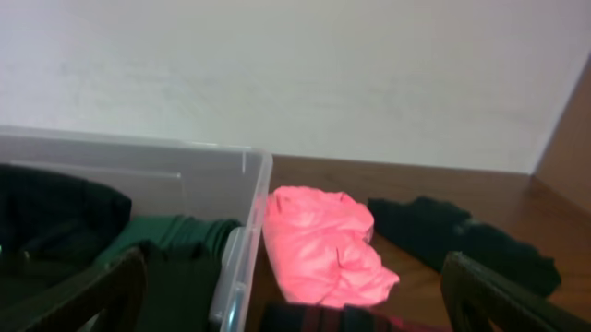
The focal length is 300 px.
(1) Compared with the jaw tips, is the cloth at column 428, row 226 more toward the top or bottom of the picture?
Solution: The cloth at column 428, row 226 is closer to the top edge than the jaw tips.
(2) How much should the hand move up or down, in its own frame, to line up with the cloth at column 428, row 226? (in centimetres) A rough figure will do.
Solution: Move 17 centimetres down.
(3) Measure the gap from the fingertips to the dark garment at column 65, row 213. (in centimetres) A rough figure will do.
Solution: 32 centimetres away.
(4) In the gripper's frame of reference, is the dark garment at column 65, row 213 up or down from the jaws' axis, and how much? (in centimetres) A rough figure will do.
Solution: It's 10 centimetres down.
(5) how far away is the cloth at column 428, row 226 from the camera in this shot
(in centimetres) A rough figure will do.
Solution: Its depth is about 39 centimetres.
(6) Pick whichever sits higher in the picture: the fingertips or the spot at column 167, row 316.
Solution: In the picture, the fingertips appear higher than the spot at column 167, row 316.
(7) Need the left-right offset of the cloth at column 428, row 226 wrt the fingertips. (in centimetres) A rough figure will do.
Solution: Should be 18 centimetres to the right.
